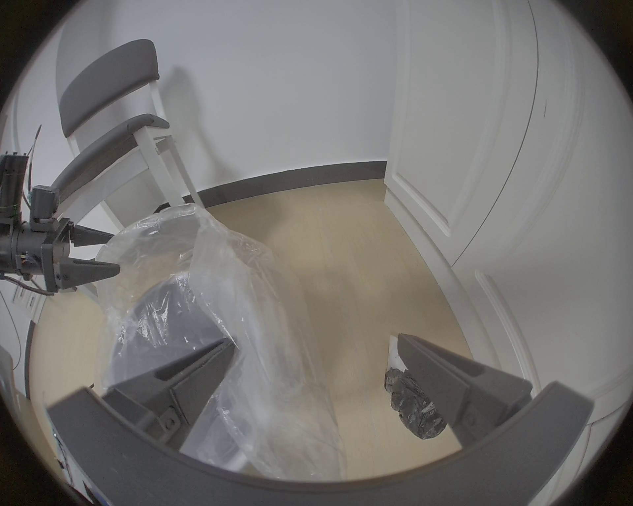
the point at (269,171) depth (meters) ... 0.686
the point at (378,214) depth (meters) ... 0.601
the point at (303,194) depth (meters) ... 0.731
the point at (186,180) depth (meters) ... 0.511
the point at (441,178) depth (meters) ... 0.306
